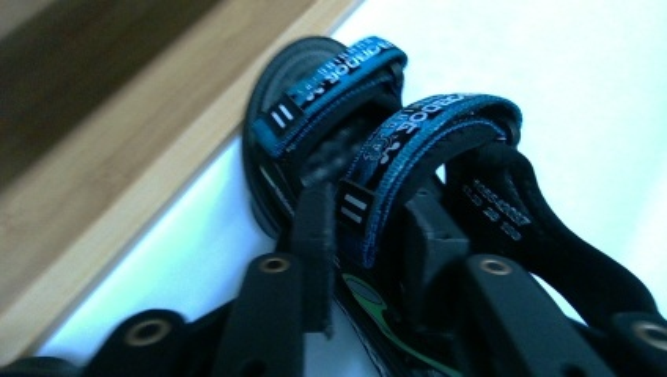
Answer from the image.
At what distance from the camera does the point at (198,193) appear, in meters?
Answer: 0.177
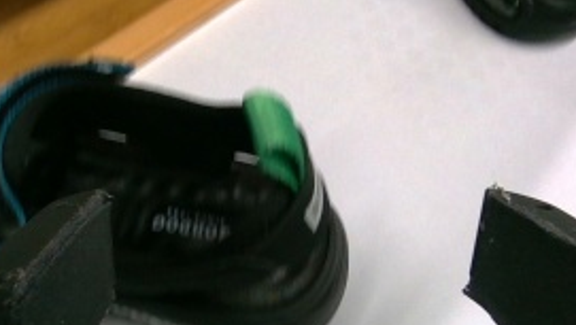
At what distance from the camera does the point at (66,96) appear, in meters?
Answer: 0.142
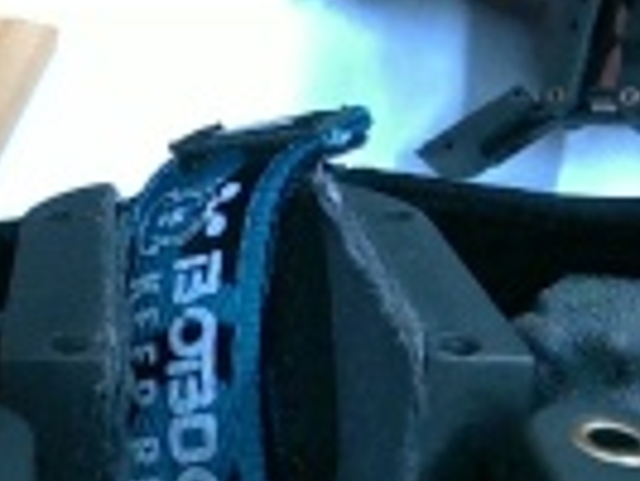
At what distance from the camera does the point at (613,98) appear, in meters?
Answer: 0.343
